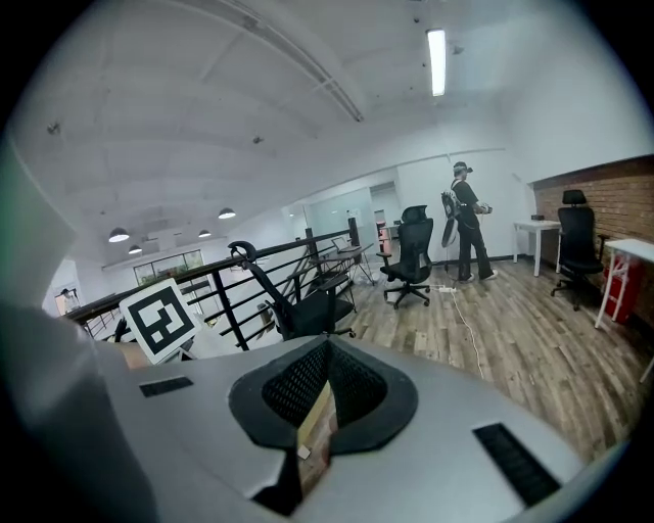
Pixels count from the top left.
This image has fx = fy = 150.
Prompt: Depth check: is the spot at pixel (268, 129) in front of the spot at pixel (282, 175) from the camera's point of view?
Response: yes

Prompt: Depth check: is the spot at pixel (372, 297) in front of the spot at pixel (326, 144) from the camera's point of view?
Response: yes

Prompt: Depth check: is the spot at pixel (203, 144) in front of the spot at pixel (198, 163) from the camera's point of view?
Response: yes

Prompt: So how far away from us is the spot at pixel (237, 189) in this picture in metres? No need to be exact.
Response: about 4.9 m

